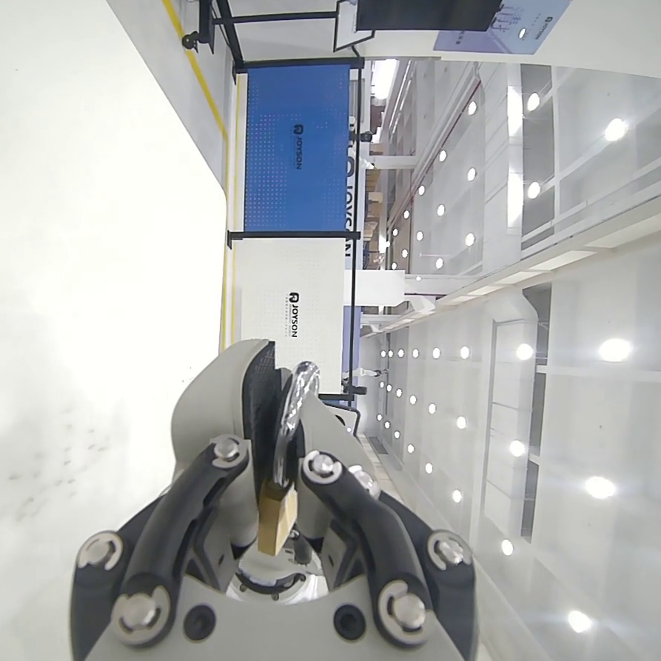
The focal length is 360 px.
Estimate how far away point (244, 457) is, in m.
0.117
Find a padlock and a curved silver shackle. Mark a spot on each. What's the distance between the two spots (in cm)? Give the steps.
Padlock: pixel (278, 503), depth ≈ 13.8 cm
Curved silver shackle: pixel (305, 381), depth ≈ 14.9 cm
Offset in the image plane ≈ 4.9 cm
Depth offset = 14.9 - 13.8 = 1.1 cm
Distance = √(offset in the image plane² + depth offset²) = √(4.9² + 1.1²) = 5.0 cm
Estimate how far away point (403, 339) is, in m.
8.408
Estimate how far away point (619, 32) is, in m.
2.035
